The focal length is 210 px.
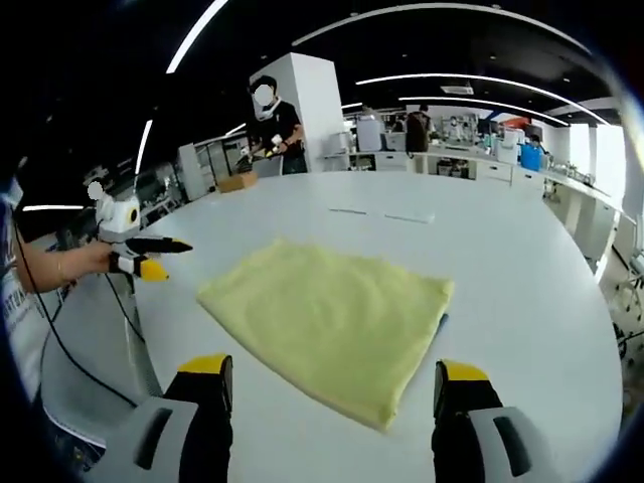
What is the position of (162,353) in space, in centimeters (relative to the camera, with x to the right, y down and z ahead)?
(-25.9, 14.3, 22.9)

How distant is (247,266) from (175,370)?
0.24 m

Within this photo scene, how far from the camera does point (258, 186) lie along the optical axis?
1.23 m

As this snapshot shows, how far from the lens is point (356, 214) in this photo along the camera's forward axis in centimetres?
55.0

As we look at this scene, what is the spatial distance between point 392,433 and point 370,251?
305mm

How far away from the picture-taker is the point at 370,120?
6.658 feet

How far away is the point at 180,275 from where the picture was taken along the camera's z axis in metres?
0.43

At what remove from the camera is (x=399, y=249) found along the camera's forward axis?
0.38 m

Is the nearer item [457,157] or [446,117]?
[457,157]

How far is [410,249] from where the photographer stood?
0.37 m

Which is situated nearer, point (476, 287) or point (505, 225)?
point (476, 287)

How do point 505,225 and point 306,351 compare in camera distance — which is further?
point 505,225

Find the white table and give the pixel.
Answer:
[523,273]

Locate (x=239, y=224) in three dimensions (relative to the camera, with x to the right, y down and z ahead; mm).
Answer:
(-298, -118, 650)

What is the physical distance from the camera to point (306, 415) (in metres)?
0.15

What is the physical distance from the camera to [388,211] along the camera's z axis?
0.54 m

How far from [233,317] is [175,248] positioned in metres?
0.14

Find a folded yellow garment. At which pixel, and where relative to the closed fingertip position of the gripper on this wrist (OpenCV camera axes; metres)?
[329, 324], offset (-0.013, 0.022, 0.125)

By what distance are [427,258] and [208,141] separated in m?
6.78
